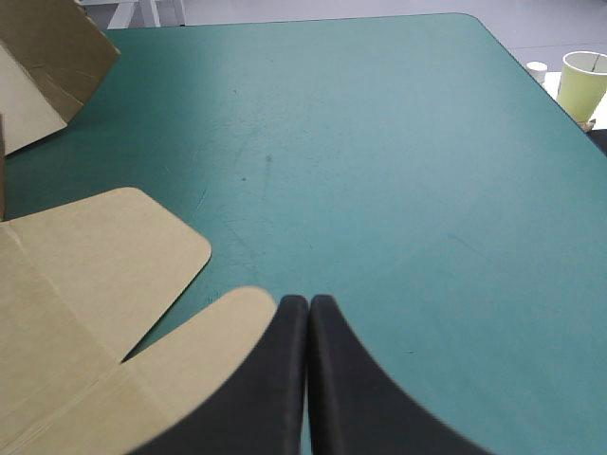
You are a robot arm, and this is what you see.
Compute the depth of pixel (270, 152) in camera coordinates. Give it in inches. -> 18.0 in
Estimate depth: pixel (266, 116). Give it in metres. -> 0.510 m
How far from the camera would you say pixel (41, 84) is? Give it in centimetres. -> 47.5 cm
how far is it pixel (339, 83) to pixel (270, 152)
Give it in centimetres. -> 15.9 cm
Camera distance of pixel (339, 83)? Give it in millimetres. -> 562 mm
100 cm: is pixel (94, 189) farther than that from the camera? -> Nope
